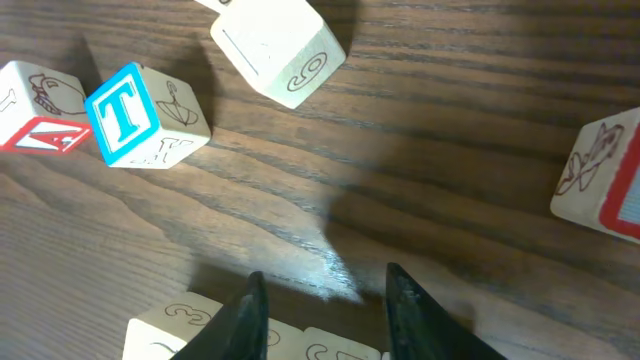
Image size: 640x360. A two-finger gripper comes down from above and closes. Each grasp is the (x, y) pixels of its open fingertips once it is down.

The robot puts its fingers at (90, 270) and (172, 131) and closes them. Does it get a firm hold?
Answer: No

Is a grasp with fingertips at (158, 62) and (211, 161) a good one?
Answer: Yes

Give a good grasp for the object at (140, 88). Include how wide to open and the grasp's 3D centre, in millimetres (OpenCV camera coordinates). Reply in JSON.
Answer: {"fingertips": [[129, 202], [213, 40]], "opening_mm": 83, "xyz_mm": [-65, -23, 142]}

